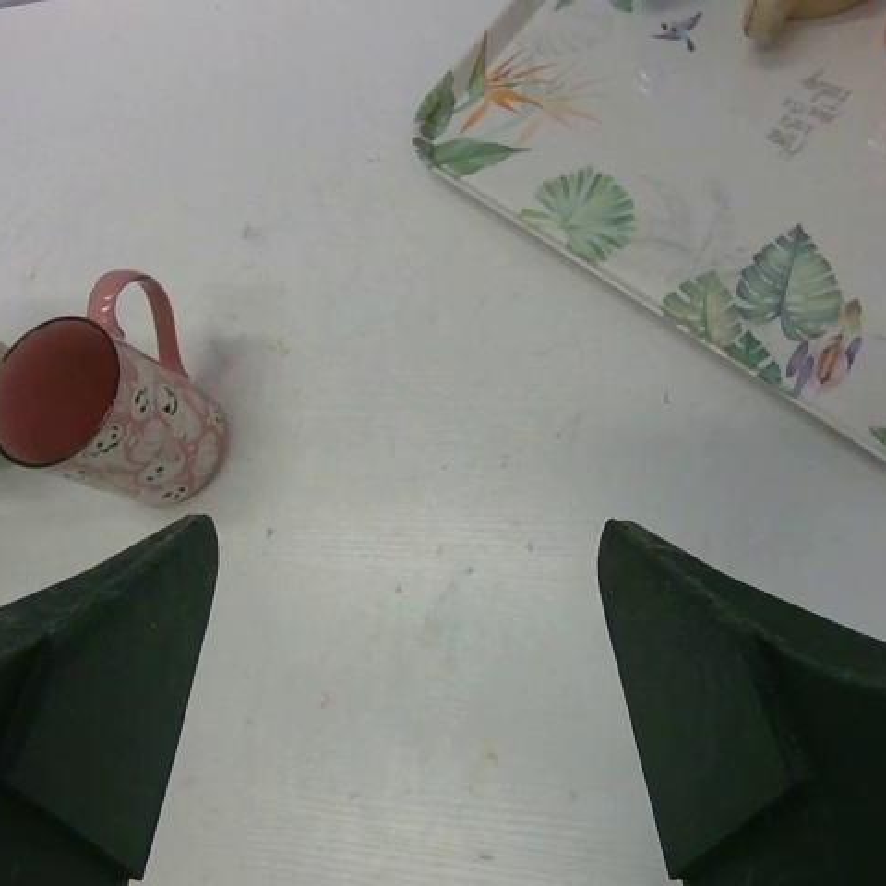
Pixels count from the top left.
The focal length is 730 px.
Robot, how far forward along the approach axis is the floral tray at column 803, row 203 from your fingertips? Spell it out.
Answer: Thirty centimetres.
Please report the left/right offset of the pink mug at column 82, row 407 from the gripper. Spell it out.
Answer: Left by twenty-one centimetres.
Measure the sideways offset of the floral tray at column 803, row 203 from the jaws. Spell it out.
Answer: Right by twenty-three centimetres.
The pink mug at column 82, row 407: still ahead of the fingertips after they advance 10 centimetres in the direction they face?
Answer: Yes.
